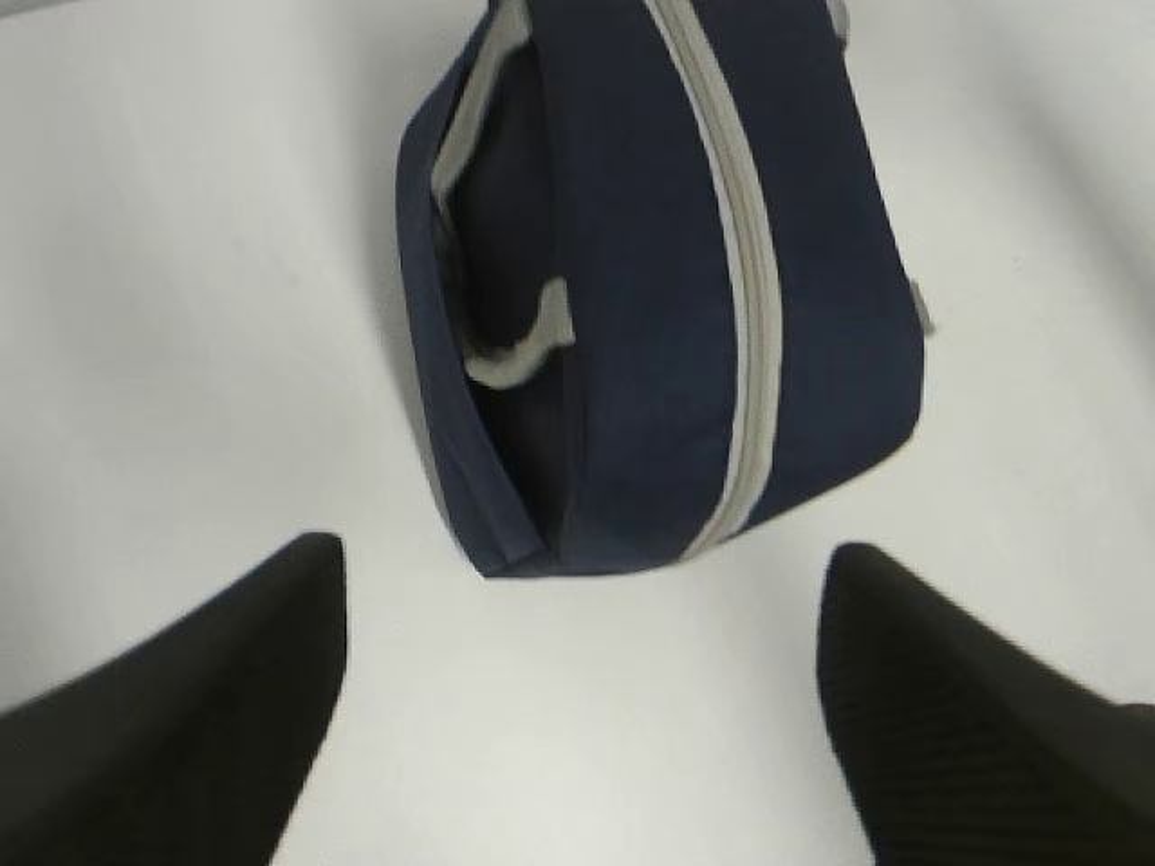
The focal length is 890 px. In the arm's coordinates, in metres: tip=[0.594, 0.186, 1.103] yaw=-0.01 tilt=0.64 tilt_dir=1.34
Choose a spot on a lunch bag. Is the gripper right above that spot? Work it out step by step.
Lunch bag: pixel (668, 289)
Where the gripper would land: (476, 634)
Gap right in the image ≈ 0.042 m
Gap up in the image ≈ 0.099 m
Image right, in the arm's axes = (cos(yaw), sin(yaw)) = (cos(-0.01), sin(-0.01)) = (1.000, -0.010)
Image up, in the arm's axes = (-sin(yaw), cos(yaw)) = (0.010, 1.000)
Move = gap right * image right + gap up * image up = 0.042 * (1.000, -0.010) + 0.099 * (0.010, 1.000) = (0.043, 0.099) m
Goal = tip + move = (0.594, 0.186) + (0.043, 0.099) = (0.637, 0.285) m
Length of the move = sqrt(0.043^2 + 0.099^2) = 0.108 m
Lined up (within 0.02 m)? 0.108 >= 0.02, so no
